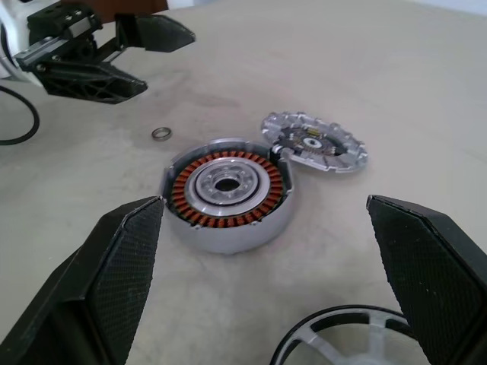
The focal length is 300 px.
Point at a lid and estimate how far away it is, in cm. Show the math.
Position in the image: (320, 144)
Edge pixels: (262, 125), (367, 159)
Size in the image = sqrt((367 - 262)**2 + (159 - 125)**2) = 110 px
True size ~ 8.9 cm
Distance = focal length * true size / size in the image = 300 * 8.9 / 110 = 24.3 cm
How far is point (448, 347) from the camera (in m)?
0.064
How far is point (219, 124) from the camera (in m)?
0.302
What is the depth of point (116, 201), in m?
0.229
